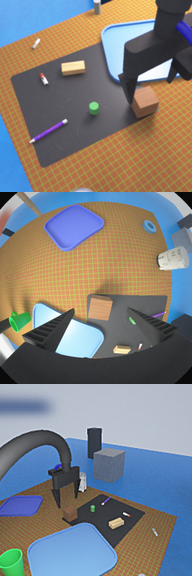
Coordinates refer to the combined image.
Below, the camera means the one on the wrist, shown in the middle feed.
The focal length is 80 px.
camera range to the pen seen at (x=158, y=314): 0.225 m.
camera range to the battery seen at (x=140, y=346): 0.238 m.
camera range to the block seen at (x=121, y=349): 0.229 m.
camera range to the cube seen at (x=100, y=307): 0.179 m.
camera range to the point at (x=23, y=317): 0.198 m.
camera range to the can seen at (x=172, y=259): 0.132 m.
